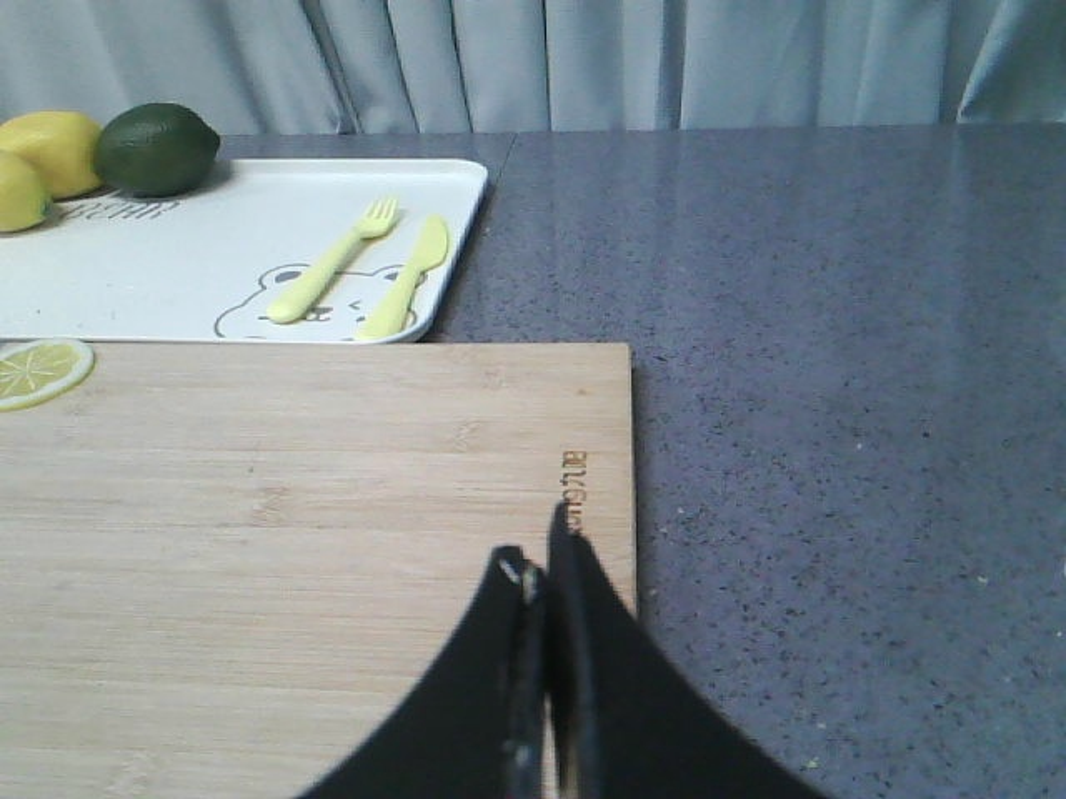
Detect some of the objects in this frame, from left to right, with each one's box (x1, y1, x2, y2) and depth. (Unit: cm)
wooden cutting board: [0, 343, 635, 799]; 30.0 cm
white tray: [0, 160, 486, 343]; 53.5 cm
lemon slice: [0, 338, 95, 411]; 40.6 cm
yellow fruit: [0, 110, 102, 200]; 60.9 cm
yellow fruit: [93, 103, 220, 196]; 59.6 cm
yellow fork: [266, 198, 398, 323]; 56.7 cm
yellow knife: [355, 215, 450, 341]; 45.4 cm

